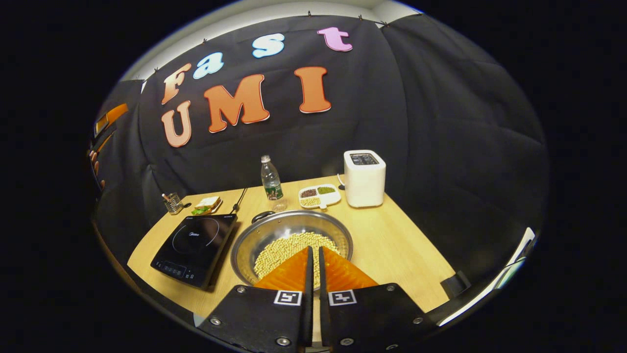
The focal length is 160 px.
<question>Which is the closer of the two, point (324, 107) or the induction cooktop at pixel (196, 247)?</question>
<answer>The induction cooktop at pixel (196, 247).</answer>
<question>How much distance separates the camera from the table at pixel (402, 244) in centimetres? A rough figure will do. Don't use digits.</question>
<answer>Thirty-one centimetres.</answer>
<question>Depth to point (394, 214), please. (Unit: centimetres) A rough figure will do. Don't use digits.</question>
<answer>Forty-three centimetres.</answer>
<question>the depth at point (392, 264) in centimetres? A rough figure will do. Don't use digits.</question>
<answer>Twenty-six centimetres.</answer>
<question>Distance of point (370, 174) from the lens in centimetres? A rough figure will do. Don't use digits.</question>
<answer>Forty-four centimetres.</answer>
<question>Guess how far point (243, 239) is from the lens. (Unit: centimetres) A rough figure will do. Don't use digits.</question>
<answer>Thirty-one centimetres.</answer>
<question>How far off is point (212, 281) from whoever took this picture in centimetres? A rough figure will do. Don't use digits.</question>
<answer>Twenty-four centimetres.</answer>
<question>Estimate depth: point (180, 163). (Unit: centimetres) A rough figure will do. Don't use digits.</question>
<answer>Seventy-one centimetres.</answer>
